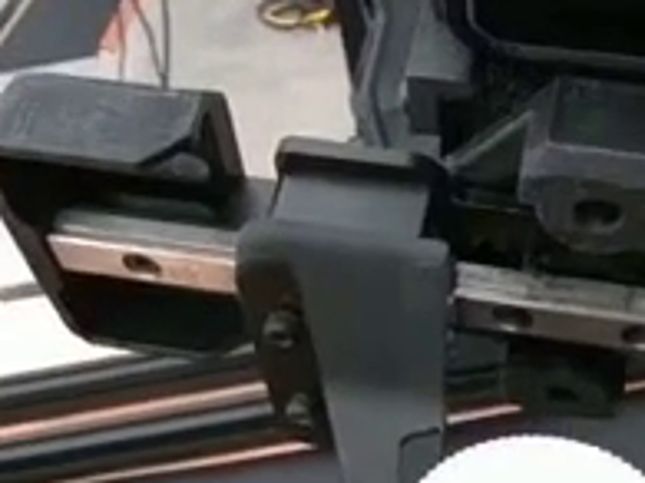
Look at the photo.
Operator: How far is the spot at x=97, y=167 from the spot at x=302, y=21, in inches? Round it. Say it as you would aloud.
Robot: One hundred forty-four inches
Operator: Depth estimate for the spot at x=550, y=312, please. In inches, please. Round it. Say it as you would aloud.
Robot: Six inches
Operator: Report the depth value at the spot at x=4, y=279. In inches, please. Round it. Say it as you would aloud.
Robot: One hundred three inches
